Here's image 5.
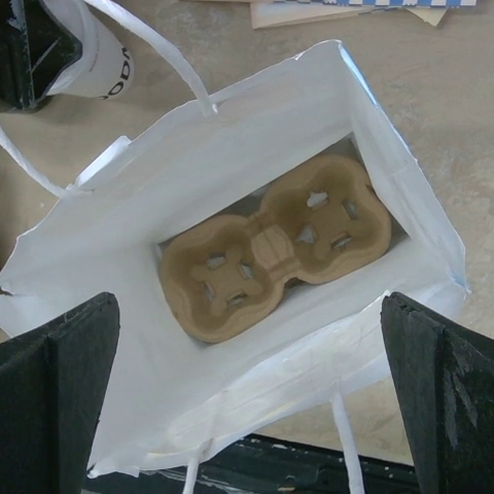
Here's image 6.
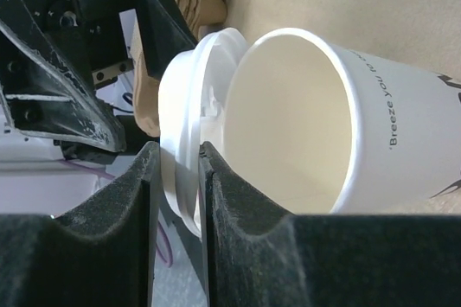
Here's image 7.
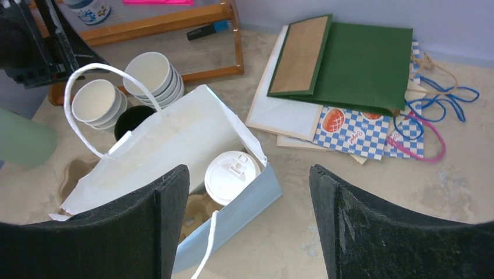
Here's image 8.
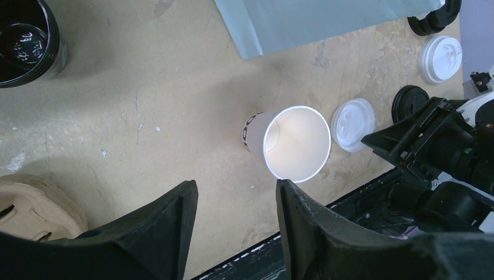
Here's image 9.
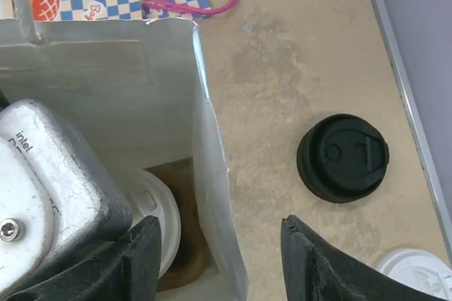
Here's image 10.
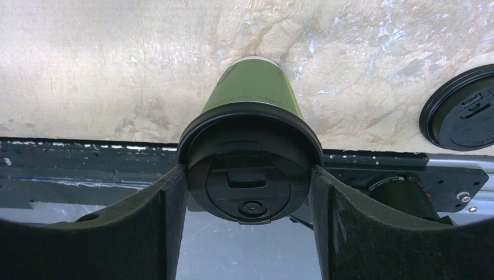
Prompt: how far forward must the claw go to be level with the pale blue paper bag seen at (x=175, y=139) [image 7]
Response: 5.3 inches or so.

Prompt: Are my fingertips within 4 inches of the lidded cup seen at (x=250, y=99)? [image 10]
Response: yes

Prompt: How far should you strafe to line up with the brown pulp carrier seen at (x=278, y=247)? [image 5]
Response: About 0.9 inches to the right.

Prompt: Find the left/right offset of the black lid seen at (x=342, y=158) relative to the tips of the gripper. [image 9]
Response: My estimate is 4.6 inches to the right.

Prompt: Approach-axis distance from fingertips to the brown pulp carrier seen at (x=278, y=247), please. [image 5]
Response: I'd say 7.1 inches.

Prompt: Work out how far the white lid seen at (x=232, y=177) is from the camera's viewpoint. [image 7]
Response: That's 15.4 inches.

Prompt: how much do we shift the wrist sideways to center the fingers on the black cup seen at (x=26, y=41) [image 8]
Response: 8.6 inches to the left, approximately.

